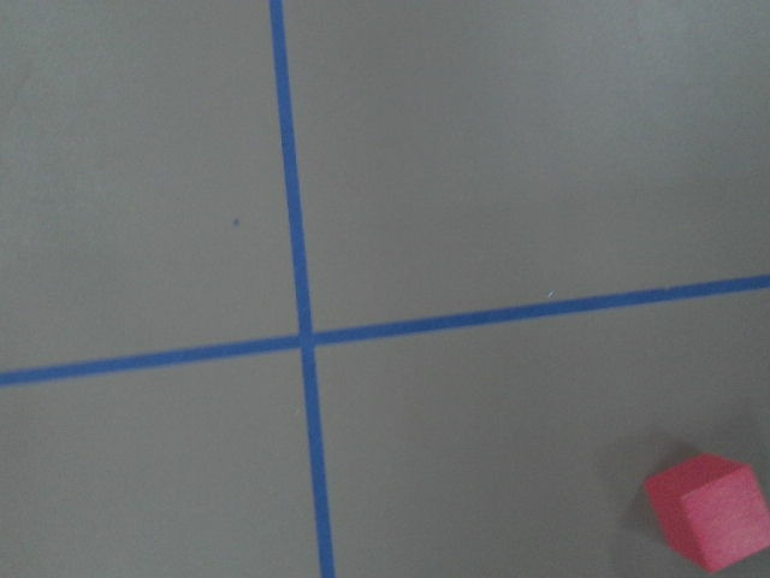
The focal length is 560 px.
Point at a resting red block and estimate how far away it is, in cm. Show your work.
Position in the image: (710, 505)
Edge pixels: (664, 531), (761, 490)
Apparent span = √((761 − 664)² + (531 − 490)²) = 105 px
Real span ≈ 6.8 cm
Distance from the camera = focal length × real span / apparent span = 560 × 6.8 / 105 = 36.3 cm
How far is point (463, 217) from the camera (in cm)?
41.3
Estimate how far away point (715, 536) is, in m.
0.352
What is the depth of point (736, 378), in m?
0.407
